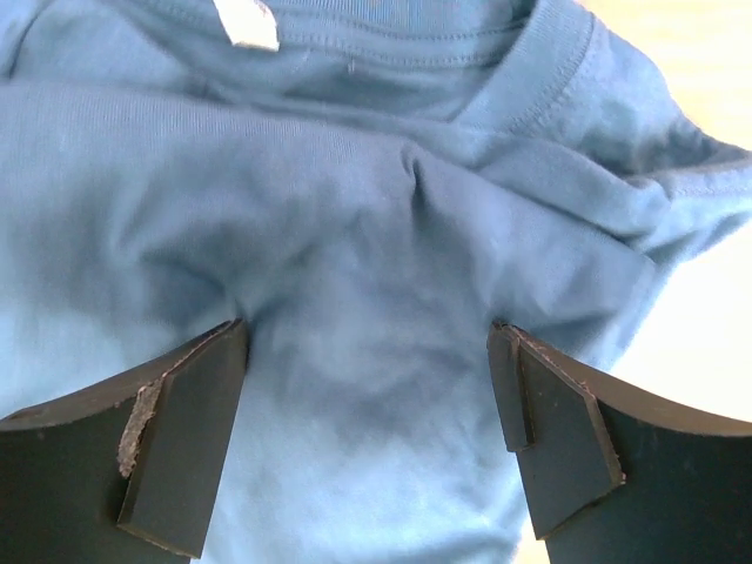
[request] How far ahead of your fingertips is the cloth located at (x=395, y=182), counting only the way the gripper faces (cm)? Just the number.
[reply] 2.9
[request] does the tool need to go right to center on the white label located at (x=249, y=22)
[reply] no
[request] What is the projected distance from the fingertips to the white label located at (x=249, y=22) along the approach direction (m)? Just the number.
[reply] 0.067
